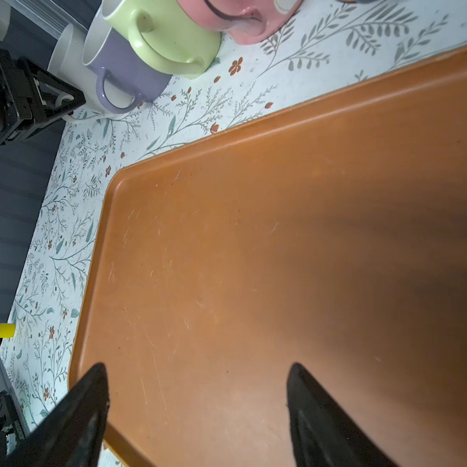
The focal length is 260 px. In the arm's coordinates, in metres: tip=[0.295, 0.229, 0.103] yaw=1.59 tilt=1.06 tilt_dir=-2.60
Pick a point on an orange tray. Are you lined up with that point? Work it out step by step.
Orange tray: pixel (357, 237)
Going straight down, the gripper lands at: (294, 362)
Error right in the picture ≈ 0.048 m
Error up in the picture ≈ 0.061 m
Picture right, in the arm's axes = (cos(yaw), sin(yaw)) = (cos(1.59), sin(1.59)) = (-0.019, 1.000)
Picture up, in the arm's axes = (-sin(yaw), cos(yaw)) = (-1.000, -0.019)
Move = error right × picture right + error up × picture up = 0.048 × (-0.019, 1.000) + 0.061 × (-1.000, -0.019) = (-0.062, 0.047) m
New position = tip + move = (0.295, 0.229) + (-0.062, 0.047) = (0.233, 0.276) m
Length of the move = √((-0.062)² + 0.047²) = 0.078 m
Lined up (within 0.02 m)? 0.078 ≥ 0.02, so no
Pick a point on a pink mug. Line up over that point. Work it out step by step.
Pink mug: pixel (251, 20)
Going straight down, the gripper lands at: (294, 362)
Error right in the picture ≈ 0.017 m (measured parallel to the ground, though from here the point appears left of the landing spot)
Error up in the picture ≈ 0.230 m
Picture right, in the arm's axes = (cos(yaw), sin(yaw)) = (cos(1.59), sin(1.59)) = (-0.019, 1.000)
Picture up, in the arm's axes = (-sin(yaw), cos(yaw)) = (-1.000, -0.019)
Move = error right × picture right + error up × picture up = 0.017 × (-0.019, 1.000) + 0.230 × (-1.000, -0.019) = (-0.230, 0.013) m
New position = tip + move = (0.295, 0.229) + (-0.230, 0.013) = (0.065, 0.242) m
Length of the move = √((-0.230)² + 0.013²) = 0.230 m
Lined up already (within 0.02 m)? 0.230 ≥ 0.02, so no
